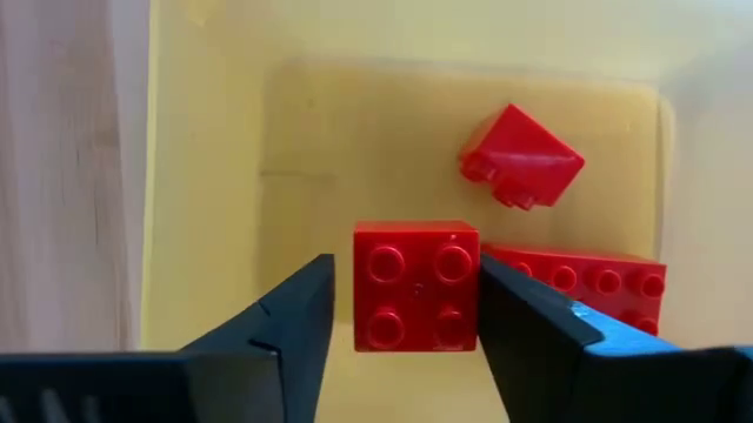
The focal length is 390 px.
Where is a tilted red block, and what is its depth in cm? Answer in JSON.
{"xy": [521, 159], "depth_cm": 12.5}
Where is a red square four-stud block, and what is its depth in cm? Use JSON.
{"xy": [417, 293], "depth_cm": 9.6}
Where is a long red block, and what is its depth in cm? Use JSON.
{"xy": [588, 288], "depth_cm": 13.7}
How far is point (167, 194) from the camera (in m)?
0.15
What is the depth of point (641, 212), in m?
0.16
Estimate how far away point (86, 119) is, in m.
0.15
